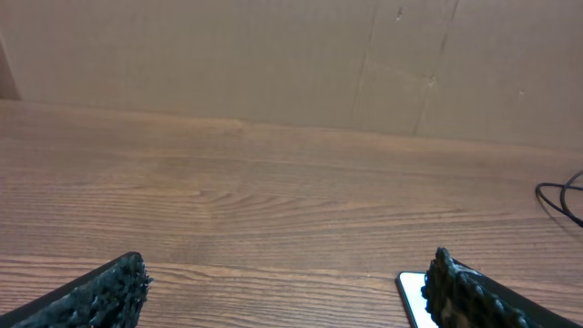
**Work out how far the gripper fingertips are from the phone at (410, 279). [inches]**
9.9

